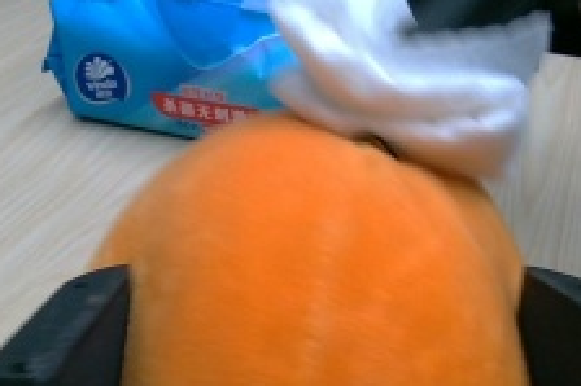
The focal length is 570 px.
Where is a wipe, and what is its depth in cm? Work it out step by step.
Location: (421, 89)
Endpoints: (276, 24), (528, 103)
Size in the image = √((528 - 276)² + (103 - 24)²) = 264 px
Physical size ≈ 4.8 cm
Depth = focal length × physical size / size in the image = 570 × 4.8 / 264 = 10.4 cm
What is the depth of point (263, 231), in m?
0.081
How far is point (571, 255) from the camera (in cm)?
25.0
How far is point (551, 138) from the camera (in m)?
0.323
